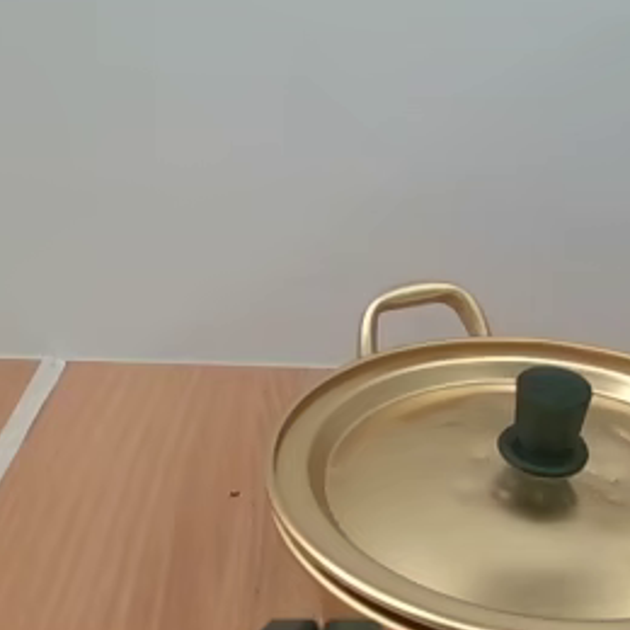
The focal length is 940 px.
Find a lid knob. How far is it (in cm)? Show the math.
Location: (543, 447)
Edges: (542, 476), (547, 367)
Span in pixels = sqrt((547 - 542)**2 + (476 - 367)**2) = 109 px
Real span ~ 3.3 cm
Distance from the camera = focal length * real span / span in pixels = 940 * 3.3 / 109 = 28.5 cm
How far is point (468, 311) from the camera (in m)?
0.37
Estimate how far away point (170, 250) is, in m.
0.47
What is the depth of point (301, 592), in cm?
34.8
